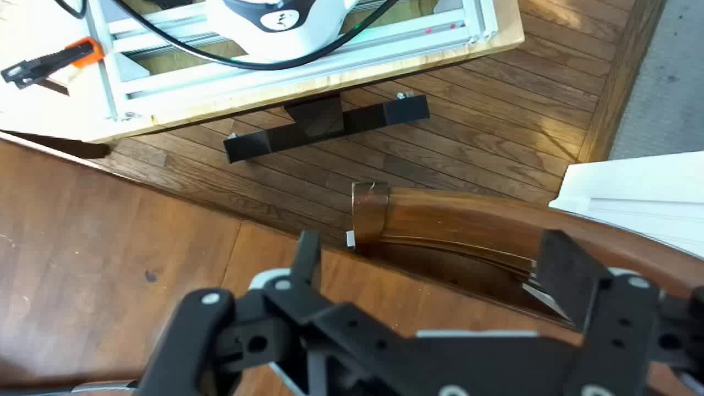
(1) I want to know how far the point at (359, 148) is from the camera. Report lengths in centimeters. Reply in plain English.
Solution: The range from the camera to the point at (359, 148) is 138.3 centimeters.
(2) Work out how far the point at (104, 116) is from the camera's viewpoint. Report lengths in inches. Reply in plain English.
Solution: Along the camera's viewing axis, the point at (104, 116) is 21.9 inches out.
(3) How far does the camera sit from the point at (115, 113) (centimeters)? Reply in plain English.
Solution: The point at (115, 113) appears at a camera distance of 56.0 centimeters.
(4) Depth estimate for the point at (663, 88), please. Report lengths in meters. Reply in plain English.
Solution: The estimated depth of the point at (663, 88) from the camera is 1.349 meters.
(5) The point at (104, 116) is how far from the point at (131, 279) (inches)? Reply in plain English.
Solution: The point at (131, 279) and the point at (104, 116) are 9.0 inches apart.
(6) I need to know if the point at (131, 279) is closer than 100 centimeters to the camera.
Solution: Yes
